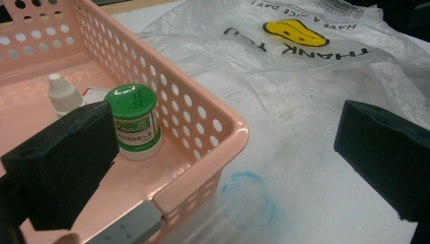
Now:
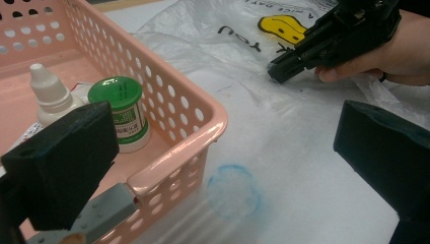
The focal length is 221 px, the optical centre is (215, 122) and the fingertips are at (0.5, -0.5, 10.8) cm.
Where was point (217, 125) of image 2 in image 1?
[239, 139]
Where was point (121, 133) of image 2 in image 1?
[135, 141]
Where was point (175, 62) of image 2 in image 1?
[183, 65]
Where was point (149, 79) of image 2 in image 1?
[164, 87]
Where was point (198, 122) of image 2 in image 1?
[215, 132]
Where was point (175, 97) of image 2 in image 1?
[192, 106]
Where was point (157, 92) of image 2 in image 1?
[172, 100]
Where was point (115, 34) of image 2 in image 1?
[128, 40]
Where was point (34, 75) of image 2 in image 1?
[53, 85]
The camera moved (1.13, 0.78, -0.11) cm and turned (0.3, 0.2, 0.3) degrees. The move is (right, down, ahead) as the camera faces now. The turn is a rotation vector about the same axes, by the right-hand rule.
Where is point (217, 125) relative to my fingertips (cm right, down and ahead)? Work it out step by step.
Match in image 1: (239, 139)
Lens distortion: small
Corrected for the turn = (239, 139) rotated by (-0.3, -0.2, -0.3) degrees = (238, 140)
Disparity in x = 238 - 217 = 21 px
Pixels from centre = 238 - 215 = 23 px
Depth = (focal length * move right - pixels from centre * move ahead) / disparity = (221 * 1.13 - 23 * (-0.11)) / 21 = (249.73 - (-2.53)) / 21 = 252.26 / 21 = 12.0 cm
Right of the camera = (x - centre x) * depth / focal length = (217 - 215) * 12.0 / 221 = 0.1 cm
Down from the camera = (y - centre y) * depth / focal length = (125 - 122) * 12.0 / 221 = 0.2 cm
From the fingertips = (right, down, depth) - fingertips = (0.1, 0.2, 12.0) - (0.5, -0.5, 10.8) = (-0.4, 0.7, 1.2) cm
Would closing now pinch that exact spot? maybe
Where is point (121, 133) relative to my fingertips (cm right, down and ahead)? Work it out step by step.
Match in image 1: (135, 141)
Lens distortion: small
Corrected for the turn = (135, 141) rotated by (-0.3, -0.2, -0.3) degrees = (134, 143)
Disparity in x = 134 - 121 = 13 px
Pixels from centre = 134 - 215 = -81 px
Depth = (focal length * move right - pixels from centre * move ahead) / disparity = (221 * 1.13 - (-81) * (-0.11)) / 13 = (249.73 - 8.91) / 13 = 240.82 / 13 = 18.5 cm
Right of the camera = (x - centre x) * depth / focal length = (121 - 215) * 18.5 / 221 = -7.9 cm
Down from the camera = (y - centre y) * depth / focal length = (133 - 122) * 18.5 / 221 = 0.9 cm
From the fingertips = (right, down, depth) - fingertips = (-7.9, 0.9, 18.5) - (0.5, -0.5, 10.8) = (-8.4, 1.4, 7.7) cm
Would closing now pinch that exact spot? no
